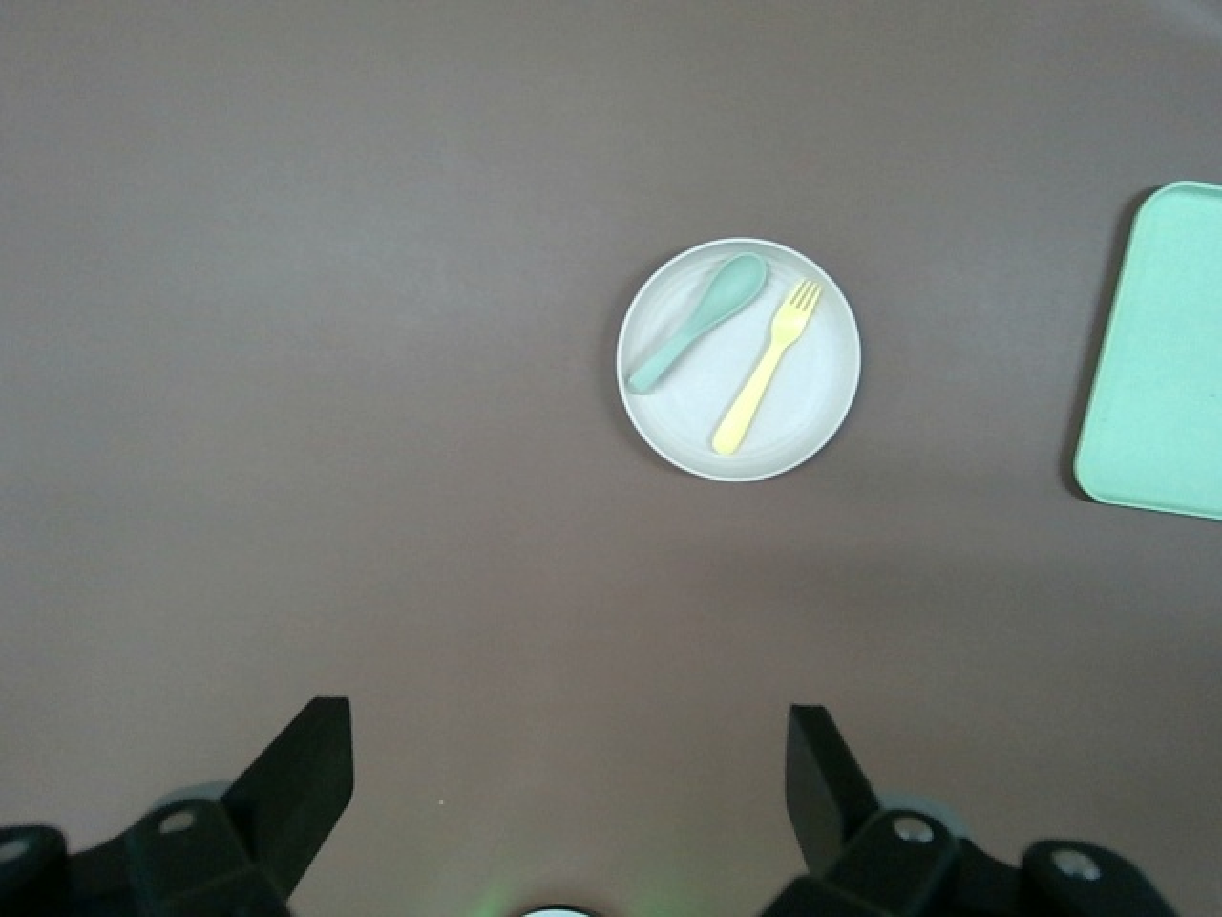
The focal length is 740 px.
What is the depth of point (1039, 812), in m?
0.682
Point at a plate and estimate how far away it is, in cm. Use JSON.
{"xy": [812, 390], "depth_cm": 62.4}
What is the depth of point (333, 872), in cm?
71.1
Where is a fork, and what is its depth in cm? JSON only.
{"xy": [791, 319], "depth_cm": 61.6}
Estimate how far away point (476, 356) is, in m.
0.639
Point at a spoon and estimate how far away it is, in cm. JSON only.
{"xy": [736, 285], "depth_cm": 61.0}
